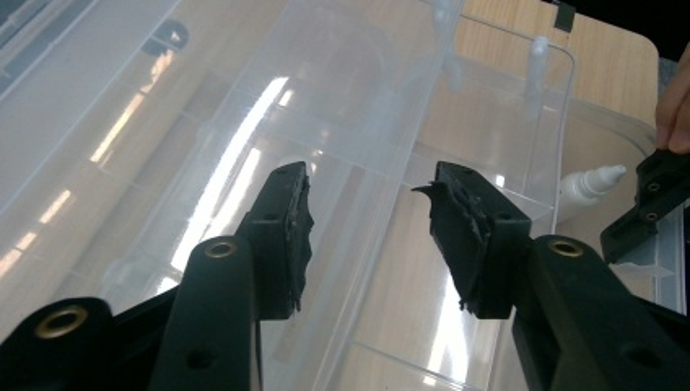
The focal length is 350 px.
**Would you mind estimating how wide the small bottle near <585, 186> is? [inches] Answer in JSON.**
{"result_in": 1}

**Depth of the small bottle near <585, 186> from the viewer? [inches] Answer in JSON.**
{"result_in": 10}

